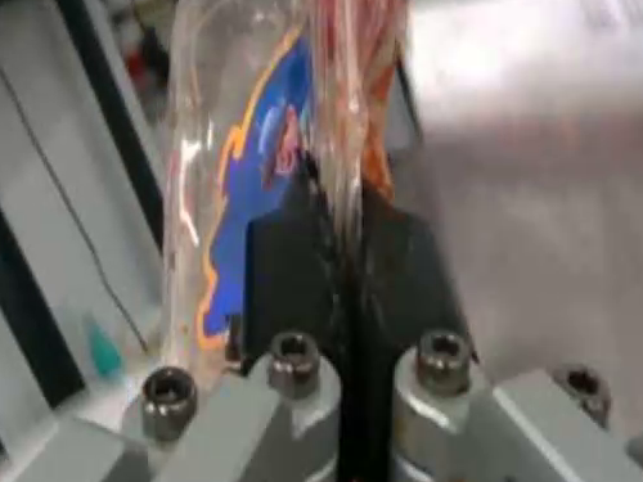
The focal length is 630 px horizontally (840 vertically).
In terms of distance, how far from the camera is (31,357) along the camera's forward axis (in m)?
0.838

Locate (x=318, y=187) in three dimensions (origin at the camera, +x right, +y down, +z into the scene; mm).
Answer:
(-1, -9, 133)

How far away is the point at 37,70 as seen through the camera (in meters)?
1.128

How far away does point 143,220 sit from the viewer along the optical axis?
141.0 centimetres

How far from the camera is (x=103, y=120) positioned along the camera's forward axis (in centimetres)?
132.2

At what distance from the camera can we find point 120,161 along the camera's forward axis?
4.451 feet

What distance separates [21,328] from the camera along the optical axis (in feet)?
2.694

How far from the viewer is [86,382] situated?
978 millimetres

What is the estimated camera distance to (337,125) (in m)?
0.136

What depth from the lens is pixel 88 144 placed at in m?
1.249
